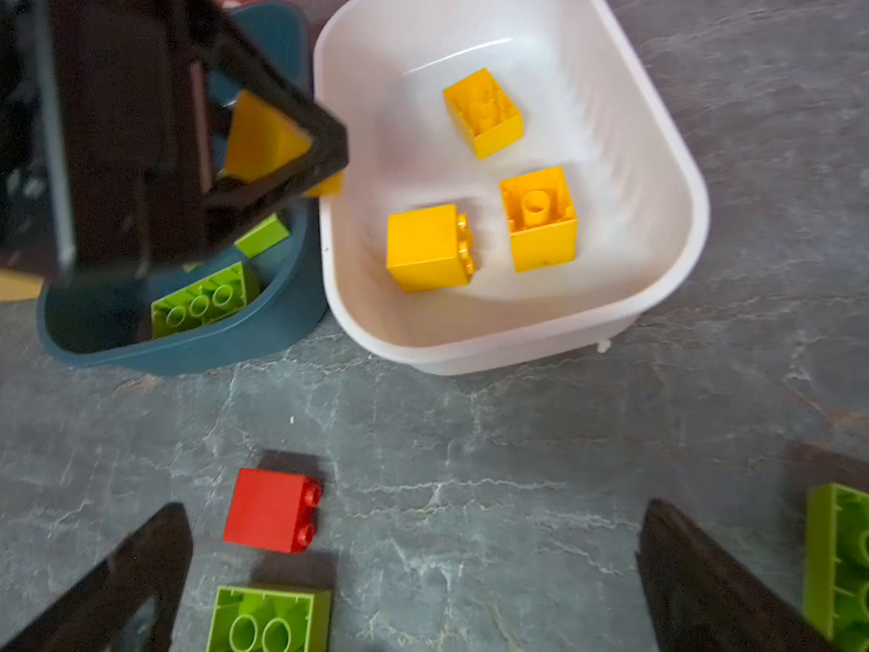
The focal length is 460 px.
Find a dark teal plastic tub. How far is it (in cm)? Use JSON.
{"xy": [96, 329], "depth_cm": 27.2}
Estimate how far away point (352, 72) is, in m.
0.313
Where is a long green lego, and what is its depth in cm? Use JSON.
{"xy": [268, 634], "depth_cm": 19.8}
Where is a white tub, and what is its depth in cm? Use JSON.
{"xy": [504, 9], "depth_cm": 31.1}
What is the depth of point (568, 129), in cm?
28.8
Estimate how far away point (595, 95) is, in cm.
26.1
